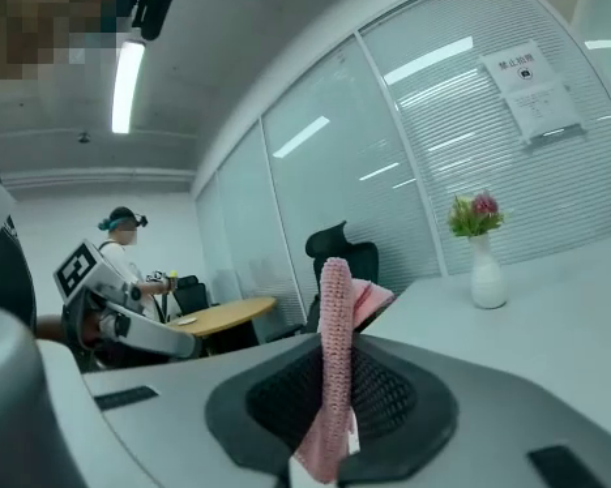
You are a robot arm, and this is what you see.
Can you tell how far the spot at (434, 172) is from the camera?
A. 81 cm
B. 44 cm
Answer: A. 81 cm
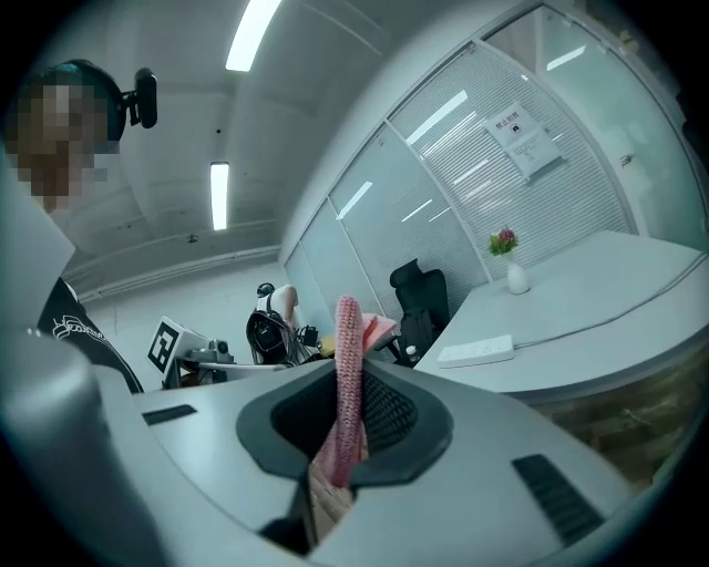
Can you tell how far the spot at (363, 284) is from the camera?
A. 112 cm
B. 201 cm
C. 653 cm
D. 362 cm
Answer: B. 201 cm
